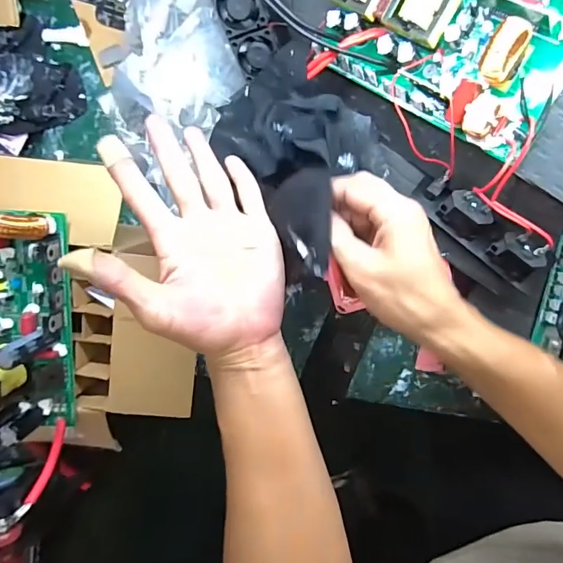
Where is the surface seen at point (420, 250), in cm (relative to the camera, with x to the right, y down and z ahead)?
(8.8, -2.0, 26.4)

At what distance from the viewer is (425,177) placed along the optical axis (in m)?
0.39

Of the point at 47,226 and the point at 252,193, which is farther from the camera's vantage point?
the point at 47,226

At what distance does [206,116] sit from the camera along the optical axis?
425 millimetres

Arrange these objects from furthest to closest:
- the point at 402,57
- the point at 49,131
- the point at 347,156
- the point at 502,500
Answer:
the point at 502,500
the point at 49,131
the point at 347,156
the point at 402,57

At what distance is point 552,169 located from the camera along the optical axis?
29.6cm

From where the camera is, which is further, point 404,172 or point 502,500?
point 502,500

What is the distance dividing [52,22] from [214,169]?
12.97 inches

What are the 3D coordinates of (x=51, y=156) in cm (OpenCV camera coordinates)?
(-26.2, -14.8, 53.0)

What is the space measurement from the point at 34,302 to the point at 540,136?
431 millimetres

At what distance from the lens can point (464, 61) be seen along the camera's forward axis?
318 mm

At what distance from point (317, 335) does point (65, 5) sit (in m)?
0.46

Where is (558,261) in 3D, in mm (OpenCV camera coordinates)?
(281, -21, 411)

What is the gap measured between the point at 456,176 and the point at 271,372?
23.0 centimetres

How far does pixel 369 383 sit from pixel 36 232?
37.6 cm

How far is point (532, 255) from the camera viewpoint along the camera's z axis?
34.5 centimetres

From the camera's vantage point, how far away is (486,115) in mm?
290

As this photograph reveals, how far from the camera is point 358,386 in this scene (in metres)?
0.53

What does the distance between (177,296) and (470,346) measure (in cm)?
18.6

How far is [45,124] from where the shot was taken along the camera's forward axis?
19.82 inches

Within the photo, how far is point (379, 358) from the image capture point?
1.723 ft

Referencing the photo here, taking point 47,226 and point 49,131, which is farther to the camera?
point 49,131

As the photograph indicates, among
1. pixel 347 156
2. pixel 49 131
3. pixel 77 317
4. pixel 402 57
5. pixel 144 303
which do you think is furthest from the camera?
pixel 49 131
